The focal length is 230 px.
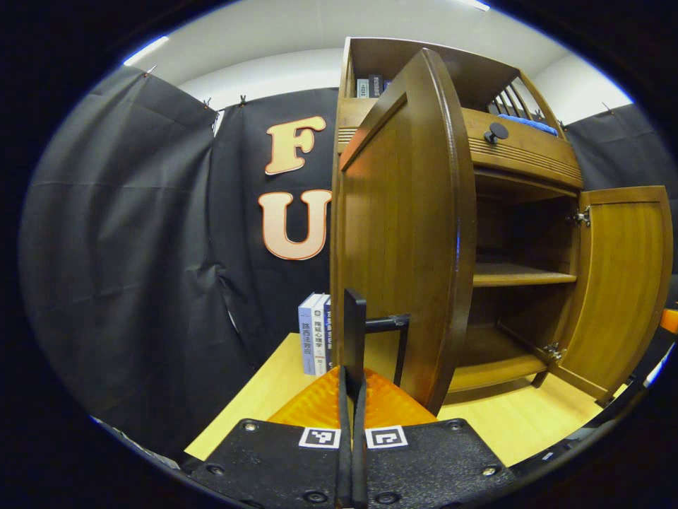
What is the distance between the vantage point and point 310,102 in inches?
22.91

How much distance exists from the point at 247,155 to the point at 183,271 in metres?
0.453

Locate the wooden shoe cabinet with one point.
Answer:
(518, 152)

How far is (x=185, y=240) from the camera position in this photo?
22.91 inches

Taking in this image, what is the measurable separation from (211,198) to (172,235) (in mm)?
189

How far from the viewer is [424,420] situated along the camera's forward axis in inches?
2.54

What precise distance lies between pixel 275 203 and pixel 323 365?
0.499m

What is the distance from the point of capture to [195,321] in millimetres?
583

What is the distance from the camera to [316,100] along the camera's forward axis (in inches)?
22.80

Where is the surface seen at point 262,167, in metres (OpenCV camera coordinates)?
(-0.237, -0.298, 0.618)

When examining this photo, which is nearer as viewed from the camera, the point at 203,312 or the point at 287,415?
the point at 287,415

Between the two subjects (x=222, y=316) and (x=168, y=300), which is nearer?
(x=168, y=300)

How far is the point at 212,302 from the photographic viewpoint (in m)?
0.639

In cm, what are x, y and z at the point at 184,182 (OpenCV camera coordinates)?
(-49.3, -25.9, 56.3)

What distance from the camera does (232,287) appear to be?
2.159ft

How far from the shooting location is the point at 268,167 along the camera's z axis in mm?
609

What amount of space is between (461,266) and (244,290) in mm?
681

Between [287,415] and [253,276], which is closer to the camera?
[287,415]
